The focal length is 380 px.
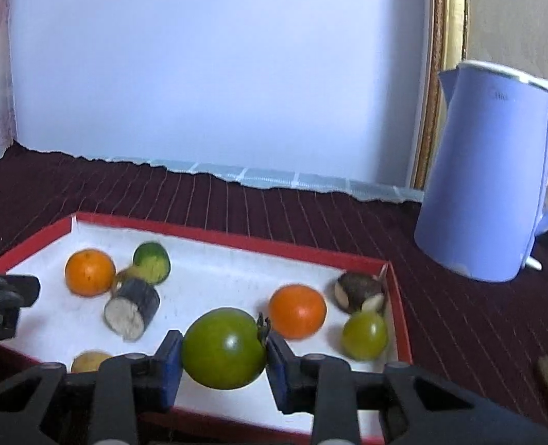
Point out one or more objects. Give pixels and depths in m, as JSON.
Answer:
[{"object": "round green tomato", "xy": [223, 355], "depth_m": 0.119}, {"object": "red-walled white tray", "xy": [399, 316], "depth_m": 0.254}]

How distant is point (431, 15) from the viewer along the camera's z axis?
0.613 meters

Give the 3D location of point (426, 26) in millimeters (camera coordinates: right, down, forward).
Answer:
(315, -391, 652)

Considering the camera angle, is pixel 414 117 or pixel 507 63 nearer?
pixel 507 63

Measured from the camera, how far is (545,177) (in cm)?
35.4

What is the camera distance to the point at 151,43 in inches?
33.35

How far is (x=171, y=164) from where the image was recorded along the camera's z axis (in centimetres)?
65.5

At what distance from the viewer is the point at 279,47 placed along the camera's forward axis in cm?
79.4

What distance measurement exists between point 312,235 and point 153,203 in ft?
0.680

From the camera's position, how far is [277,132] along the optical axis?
87.0cm

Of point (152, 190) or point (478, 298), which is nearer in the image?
point (478, 298)

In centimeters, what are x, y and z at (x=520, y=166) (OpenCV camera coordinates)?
(26.4, -6.3, 34.3)

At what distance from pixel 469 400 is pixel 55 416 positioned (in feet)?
0.287

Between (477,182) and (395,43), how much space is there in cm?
50.4

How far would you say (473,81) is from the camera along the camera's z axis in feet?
1.141

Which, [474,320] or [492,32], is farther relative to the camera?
[492,32]

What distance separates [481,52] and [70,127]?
106.3 cm

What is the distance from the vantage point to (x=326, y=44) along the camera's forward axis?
2.526ft
